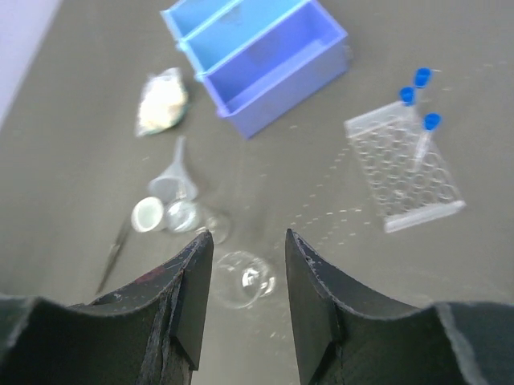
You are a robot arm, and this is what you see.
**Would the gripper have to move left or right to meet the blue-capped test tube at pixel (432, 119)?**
right

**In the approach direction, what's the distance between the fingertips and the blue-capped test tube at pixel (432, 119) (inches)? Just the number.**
6.0

